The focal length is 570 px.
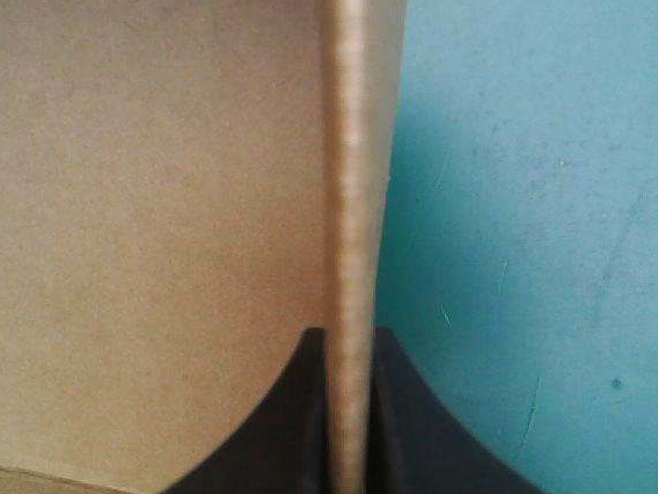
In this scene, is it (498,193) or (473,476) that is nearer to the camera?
(473,476)

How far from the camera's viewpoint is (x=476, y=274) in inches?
10.24

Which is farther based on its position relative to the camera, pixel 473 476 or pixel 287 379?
pixel 287 379

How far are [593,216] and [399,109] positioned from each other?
3.88 inches

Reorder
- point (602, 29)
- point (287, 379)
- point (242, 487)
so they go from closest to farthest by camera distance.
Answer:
1. point (242, 487)
2. point (287, 379)
3. point (602, 29)

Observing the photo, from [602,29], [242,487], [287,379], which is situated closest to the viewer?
[242,487]

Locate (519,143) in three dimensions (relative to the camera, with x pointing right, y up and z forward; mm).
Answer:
(85, 47, 254)

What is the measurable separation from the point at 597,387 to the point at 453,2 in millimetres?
183

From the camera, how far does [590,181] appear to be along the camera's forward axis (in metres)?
0.248

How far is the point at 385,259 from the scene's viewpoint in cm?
27.0

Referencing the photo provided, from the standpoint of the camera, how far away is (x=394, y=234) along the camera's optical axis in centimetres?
26.8

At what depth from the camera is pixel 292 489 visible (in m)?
0.068

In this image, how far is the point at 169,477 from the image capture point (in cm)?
18.9

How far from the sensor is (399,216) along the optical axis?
267 millimetres

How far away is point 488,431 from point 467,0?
0.196 meters

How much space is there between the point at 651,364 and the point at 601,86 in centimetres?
12.1

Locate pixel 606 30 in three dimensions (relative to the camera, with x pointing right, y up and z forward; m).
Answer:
(0.120, 0.094, 0.244)

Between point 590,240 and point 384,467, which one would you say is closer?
point 384,467

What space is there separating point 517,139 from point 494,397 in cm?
11.6

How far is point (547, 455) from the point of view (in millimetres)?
256

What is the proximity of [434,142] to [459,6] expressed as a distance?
0.063 metres

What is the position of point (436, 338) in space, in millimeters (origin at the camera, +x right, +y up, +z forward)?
(49, -42, 265)

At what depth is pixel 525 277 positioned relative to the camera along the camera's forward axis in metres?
0.255
